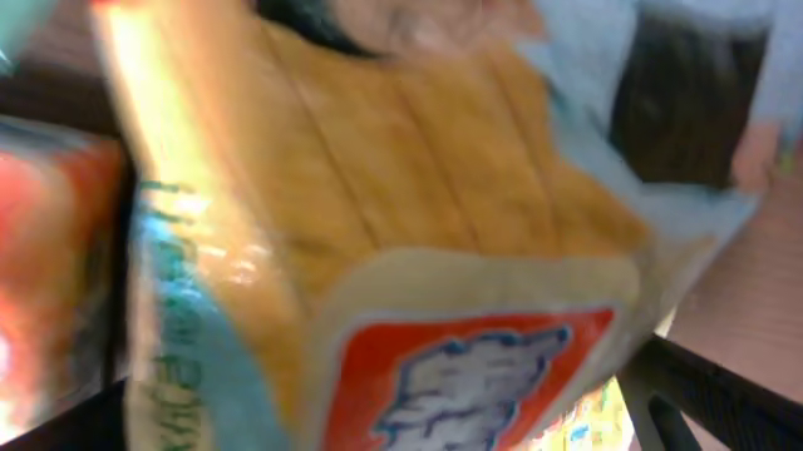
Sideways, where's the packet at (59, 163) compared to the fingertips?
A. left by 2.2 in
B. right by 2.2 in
A

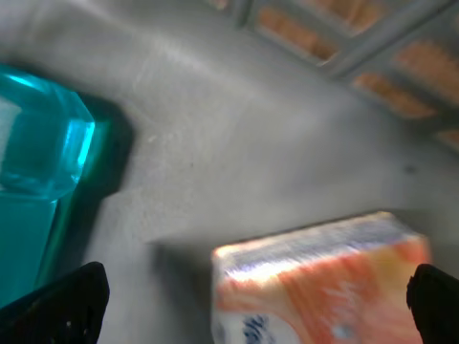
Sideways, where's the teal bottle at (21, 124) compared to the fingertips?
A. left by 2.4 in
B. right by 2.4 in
A

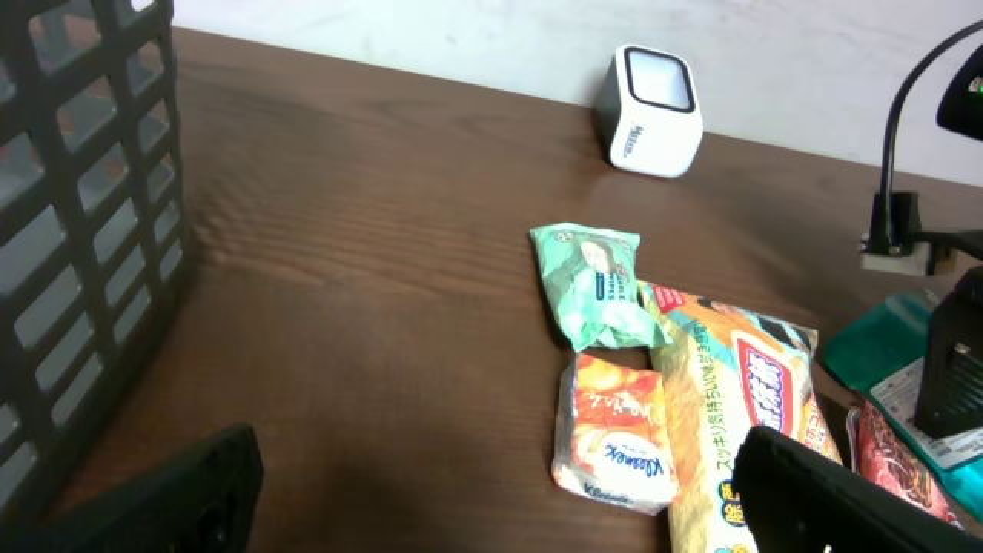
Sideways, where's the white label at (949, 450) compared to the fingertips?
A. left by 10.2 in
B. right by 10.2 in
B

